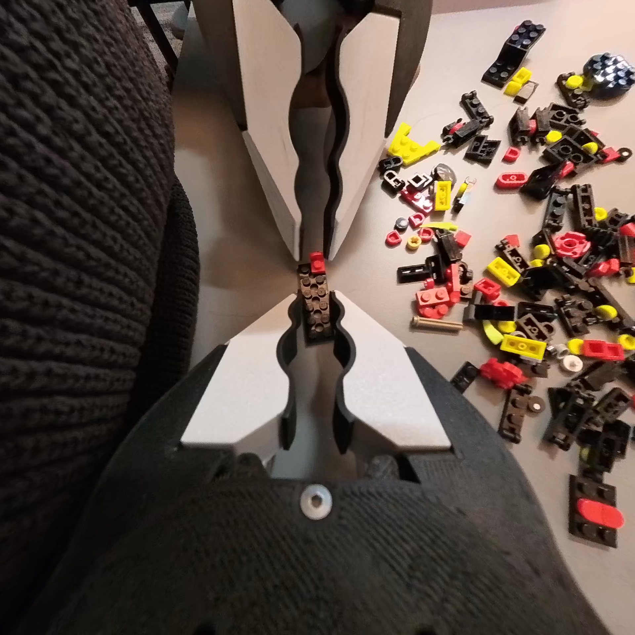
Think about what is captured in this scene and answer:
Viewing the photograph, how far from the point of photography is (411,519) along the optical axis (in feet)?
0.156

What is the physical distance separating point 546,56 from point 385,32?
16.7 centimetres

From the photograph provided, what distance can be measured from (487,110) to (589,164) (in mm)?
70

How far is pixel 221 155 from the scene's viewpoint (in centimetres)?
19.1

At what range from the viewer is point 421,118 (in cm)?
18.3

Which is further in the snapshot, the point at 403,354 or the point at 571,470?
the point at 571,470

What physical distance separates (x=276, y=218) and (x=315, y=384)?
0.089 metres

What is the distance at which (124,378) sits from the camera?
0.253 ft

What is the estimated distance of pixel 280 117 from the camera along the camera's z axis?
4.45 inches

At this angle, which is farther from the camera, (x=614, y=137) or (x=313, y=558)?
(x=614, y=137)

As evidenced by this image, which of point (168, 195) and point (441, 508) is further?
point (168, 195)

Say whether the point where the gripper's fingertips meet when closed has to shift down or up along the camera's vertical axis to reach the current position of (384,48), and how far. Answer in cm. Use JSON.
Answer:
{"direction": "up", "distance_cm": 9.7}

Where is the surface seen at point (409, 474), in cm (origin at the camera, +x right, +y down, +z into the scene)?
(2.1, 3.6, 6.1)

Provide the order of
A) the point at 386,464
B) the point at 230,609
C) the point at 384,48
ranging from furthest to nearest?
the point at 384,48 > the point at 386,464 > the point at 230,609

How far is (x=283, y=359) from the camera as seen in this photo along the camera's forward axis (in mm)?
98

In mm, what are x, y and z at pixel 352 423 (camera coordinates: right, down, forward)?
(9, 28, 70)

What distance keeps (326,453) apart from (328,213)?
123 mm

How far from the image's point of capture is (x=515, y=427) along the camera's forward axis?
0.412 ft

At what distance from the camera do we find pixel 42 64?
0.051m

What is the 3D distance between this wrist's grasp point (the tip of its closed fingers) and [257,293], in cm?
3.7

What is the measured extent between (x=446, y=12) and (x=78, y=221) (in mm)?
302

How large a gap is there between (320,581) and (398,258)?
147 millimetres

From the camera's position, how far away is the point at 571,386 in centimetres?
12.8

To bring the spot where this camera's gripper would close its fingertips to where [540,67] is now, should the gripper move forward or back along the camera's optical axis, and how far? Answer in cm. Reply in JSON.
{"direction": "forward", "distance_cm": 3.1}

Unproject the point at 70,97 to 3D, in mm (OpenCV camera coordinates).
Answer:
(-52, -46, 56)

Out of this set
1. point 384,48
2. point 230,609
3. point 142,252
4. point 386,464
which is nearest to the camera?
point 230,609

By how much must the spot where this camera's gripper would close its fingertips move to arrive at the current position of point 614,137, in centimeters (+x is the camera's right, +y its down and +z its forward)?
(18.4, -9.7, 1.2)
